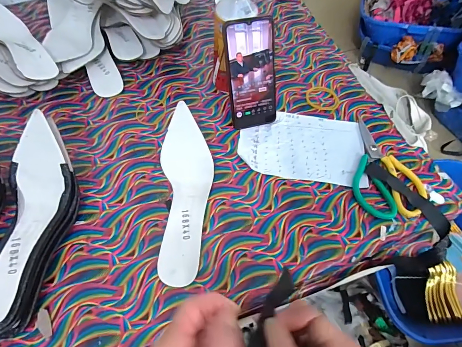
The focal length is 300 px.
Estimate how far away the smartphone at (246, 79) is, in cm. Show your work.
Opposite edges: (246, 17), (258, 125)
Real size parallel to the image plane ~ 16.8 cm
Size in pixels = sqrt((258 - 246)**2 + (125 - 17)**2) = 109 px
Depth = focal length * real size / size in pixels = 300 * 16.8 / 109 = 46.2 cm
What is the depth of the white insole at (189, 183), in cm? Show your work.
Opposite edges: (183, 100), (179, 287)
Real size parallel to the image plane ~ 25.9 cm
Size in pixels = sqrt((183 - 179)**2 + (287 - 100)**2) = 187 px
Depth = focal length * real size / size in pixels = 300 * 25.9 / 187 = 41.6 cm
